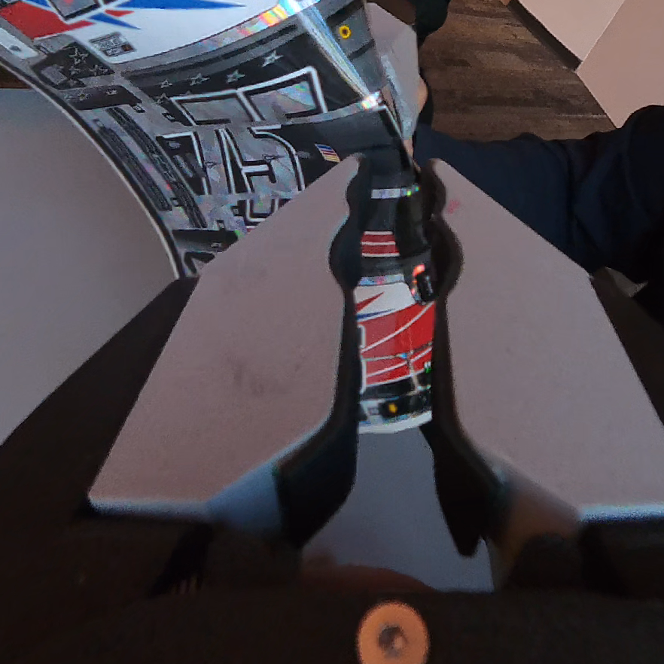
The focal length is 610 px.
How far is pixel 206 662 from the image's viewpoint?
56 millimetres

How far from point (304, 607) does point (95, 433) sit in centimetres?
3.4

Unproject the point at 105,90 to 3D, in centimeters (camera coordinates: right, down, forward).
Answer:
(-4.8, -5.3, 12.8)

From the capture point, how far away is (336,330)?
0.087m

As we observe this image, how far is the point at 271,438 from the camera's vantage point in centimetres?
7.5

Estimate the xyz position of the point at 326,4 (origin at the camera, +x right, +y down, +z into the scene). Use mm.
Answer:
(-1, -72, 123)

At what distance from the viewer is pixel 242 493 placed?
0.071 m

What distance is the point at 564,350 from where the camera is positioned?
8.1 cm

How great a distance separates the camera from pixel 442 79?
2.126m

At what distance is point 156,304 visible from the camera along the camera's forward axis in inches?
3.72

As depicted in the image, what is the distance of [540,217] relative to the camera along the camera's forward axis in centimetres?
40.8

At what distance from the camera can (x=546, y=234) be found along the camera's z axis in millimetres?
414

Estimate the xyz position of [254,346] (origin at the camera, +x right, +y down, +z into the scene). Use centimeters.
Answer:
(-1.0, 0.1, 8.6)
